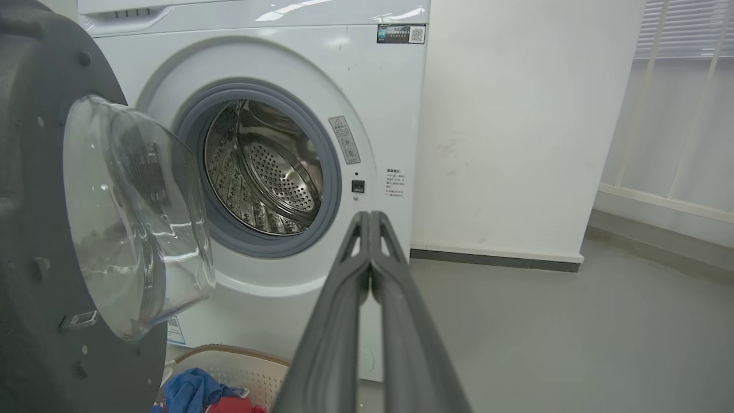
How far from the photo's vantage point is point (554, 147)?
936 mm

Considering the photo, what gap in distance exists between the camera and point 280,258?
1.900 ft

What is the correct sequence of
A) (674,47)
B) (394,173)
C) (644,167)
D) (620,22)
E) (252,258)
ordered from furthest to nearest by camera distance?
(644,167)
(674,47)
(620,22)
(252,258)
(394,173)

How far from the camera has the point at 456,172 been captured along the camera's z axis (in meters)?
1.028

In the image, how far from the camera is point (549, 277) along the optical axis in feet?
3.449

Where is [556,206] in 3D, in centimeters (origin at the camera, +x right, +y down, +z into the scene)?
(69.2, 0.9, 100.5)

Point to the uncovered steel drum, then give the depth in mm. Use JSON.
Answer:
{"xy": [269, 172], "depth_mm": 934}

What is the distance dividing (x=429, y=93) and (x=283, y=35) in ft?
2.101

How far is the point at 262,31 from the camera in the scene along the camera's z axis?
1.377ft

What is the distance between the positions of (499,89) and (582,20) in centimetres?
28.1

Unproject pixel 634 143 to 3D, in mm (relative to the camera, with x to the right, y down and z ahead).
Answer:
(1288, -288, 1297)

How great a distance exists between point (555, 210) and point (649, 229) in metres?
0.715

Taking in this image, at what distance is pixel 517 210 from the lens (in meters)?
1.034

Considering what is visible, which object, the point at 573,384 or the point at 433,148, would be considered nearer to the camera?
the point at 573,384

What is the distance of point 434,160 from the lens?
102.9cm

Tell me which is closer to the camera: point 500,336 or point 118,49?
point 118,49

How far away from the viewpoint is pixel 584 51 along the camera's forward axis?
2.689 feet

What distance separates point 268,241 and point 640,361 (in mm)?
989
